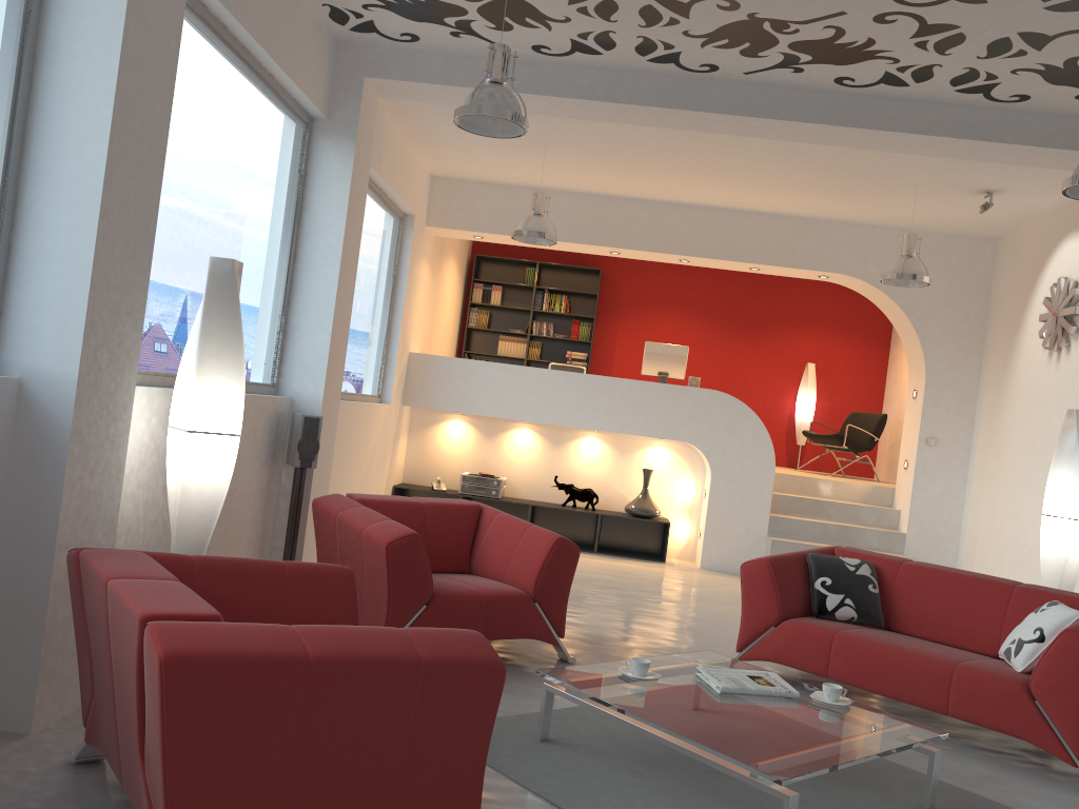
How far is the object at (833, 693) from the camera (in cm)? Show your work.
Endpoints: (811, 692), (852, 703)
Physical span: about 17.0 cm
Apparent span = sqrt((852 - 811)^2 + (703 - 692)^2) = 42 px
Focal length: about 930 px
Distance from the camera = focal length * physical span / apparent span = 930 * 17.0 / 42 = 376.4 cm
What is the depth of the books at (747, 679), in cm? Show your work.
Endpoints: (698, 676), (792, 686)
Physical span: about 39.1 cm
Apparent span = sqrt((792 - 698)^2 + (686 - 676)^2) = 95 px
Distance from the camera = focal length * physical span / apparent span = 930 * 39.1 / 95 = 382.8 cm
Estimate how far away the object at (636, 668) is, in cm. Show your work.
Endpoints: (622, 675), (659, 673)
Physical span: about 14.8 cm
Apparent span = sqrt((659 - 622)^2 + (675 - 673)^2) = 37 px
Distance from the camera = focal length * physical span / apparent span = 930 * 14.8 / 37 = 372.0 cm
